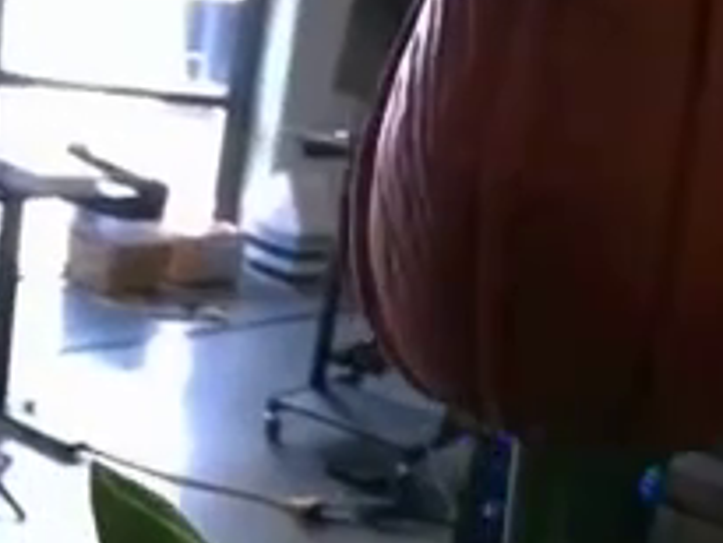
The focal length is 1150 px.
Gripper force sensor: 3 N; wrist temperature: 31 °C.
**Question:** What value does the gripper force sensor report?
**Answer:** 3 N.

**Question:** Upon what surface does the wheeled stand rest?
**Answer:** On the grey floor.

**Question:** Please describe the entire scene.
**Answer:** A large, dark red object with vertical ridges dominates the right side of the view, and a pointed green shape is visible at the bottom edge. Behind them is a grey, reflective floor with a wheeled metal stand, a cable and some brown boxes. Strong light enters through a large window or glass door at the upper left.

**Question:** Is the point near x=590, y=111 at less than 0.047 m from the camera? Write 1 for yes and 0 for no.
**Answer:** 0

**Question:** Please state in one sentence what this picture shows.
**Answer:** The picture shows a blurry indoor view in which a large, dark red, ribbed object fills much of the right side, with a bright window and various items on the floor behind it.

